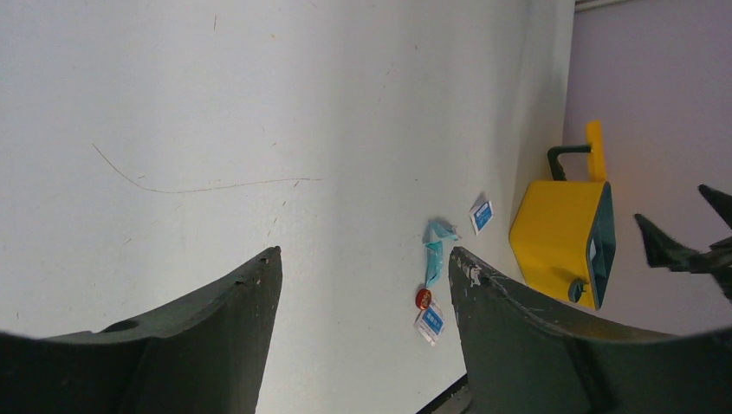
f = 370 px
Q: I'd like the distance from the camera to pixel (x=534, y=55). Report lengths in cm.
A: 65.9 cm.
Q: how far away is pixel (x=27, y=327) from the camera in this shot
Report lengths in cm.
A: 19.3 cm.
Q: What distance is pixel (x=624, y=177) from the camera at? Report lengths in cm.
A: 81.2 cm.
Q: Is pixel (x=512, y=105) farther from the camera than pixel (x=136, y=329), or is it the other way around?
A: Pixel (x=512, y=105).
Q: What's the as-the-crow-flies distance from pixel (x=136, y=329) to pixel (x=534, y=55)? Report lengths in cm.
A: 74.2 cm.
